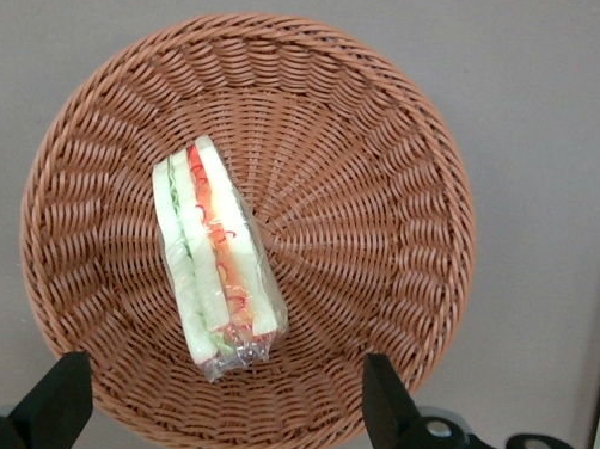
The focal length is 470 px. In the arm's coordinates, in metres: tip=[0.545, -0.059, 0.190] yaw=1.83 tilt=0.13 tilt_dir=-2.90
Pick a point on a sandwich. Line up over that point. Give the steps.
Sandwich: at (215, 260)
Spot straight below the gripper: (239, 311)
Error right in the image ≈ -0.013 m
Error up in the image ≈ 0.023 m
Image right, in the arm's axes = (cos(yaw), sin(yaw)) = (cos(1.83), sin(1.83)) = (-0.256, 0.967)
Image up, in the arm's axes = (-sin(yaw), cos(yaw)) = (-0.967, -0.256)
Move = error right · image right + error up · image up = -0.013 · (-0.256, 0.967) + 0.023 · (-0.967, -0.256) = (-0.019, -0.018) m
Target = tip + move = (0.545, -0.059) + (-0.019, -0.018) = (0.526, -0.077) m
Length of the move = √((-0.019)² + (-0.018)²) = 0.026 m
Lined up to begin with (within 0.02 m)? 0.026 ≥ 0.02, so no
